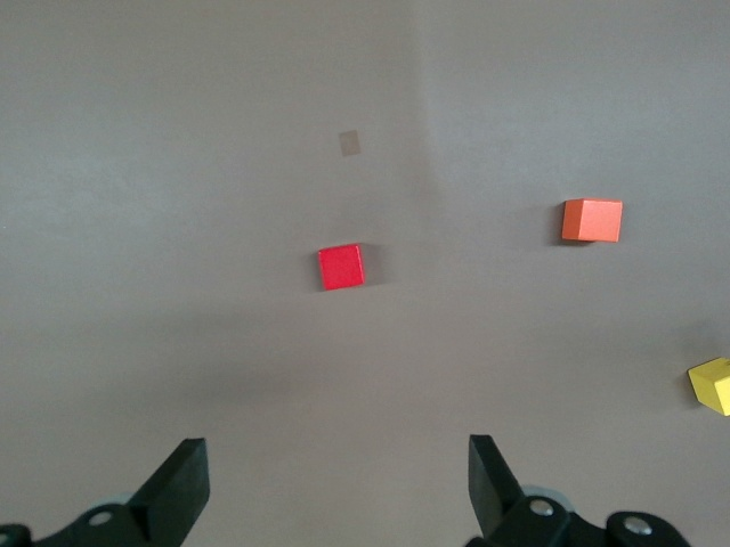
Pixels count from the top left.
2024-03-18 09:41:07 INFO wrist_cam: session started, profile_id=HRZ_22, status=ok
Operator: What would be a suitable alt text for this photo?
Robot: Red, orange and yellow blocks lie scattered on a plain grey surface in front of a black gripper.
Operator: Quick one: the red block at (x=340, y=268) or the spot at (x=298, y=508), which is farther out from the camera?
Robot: The spot at (x=298, y=508), by depth.
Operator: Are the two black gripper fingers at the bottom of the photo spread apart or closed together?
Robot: The gripper fingers are spread apart.
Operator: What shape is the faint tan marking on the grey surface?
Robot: A small square
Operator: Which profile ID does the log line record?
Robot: The log line records the profile ID HRZ_22.
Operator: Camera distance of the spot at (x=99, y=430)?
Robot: 60.1 centimeters.
